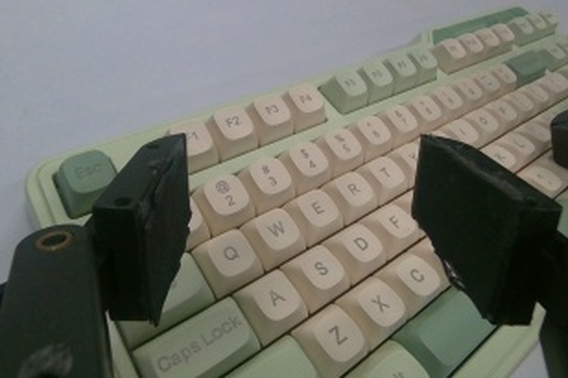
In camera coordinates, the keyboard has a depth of 126 millimeters.
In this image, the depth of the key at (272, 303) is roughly 120 millimeters.
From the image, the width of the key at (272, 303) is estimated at 16 millimeters.
